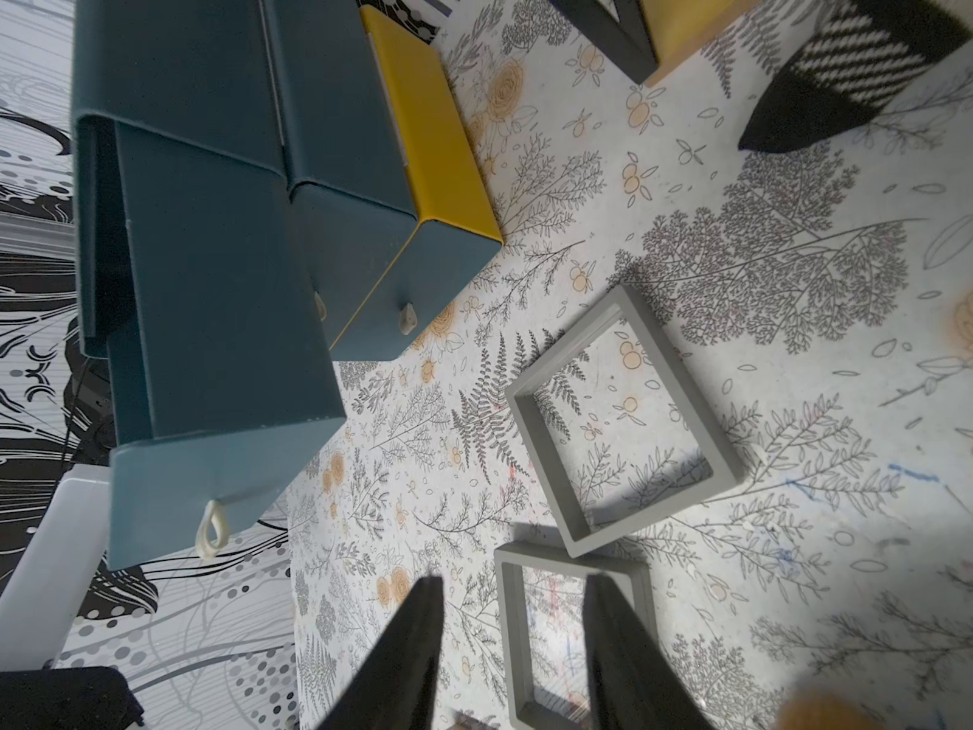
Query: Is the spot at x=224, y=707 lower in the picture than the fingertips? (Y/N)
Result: Y.
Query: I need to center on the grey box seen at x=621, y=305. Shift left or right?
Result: Confirmed: right.
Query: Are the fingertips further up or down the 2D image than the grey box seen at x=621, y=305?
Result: In the 2D image, the fingertips appear further down.
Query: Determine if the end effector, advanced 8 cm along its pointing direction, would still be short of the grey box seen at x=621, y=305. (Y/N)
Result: Y
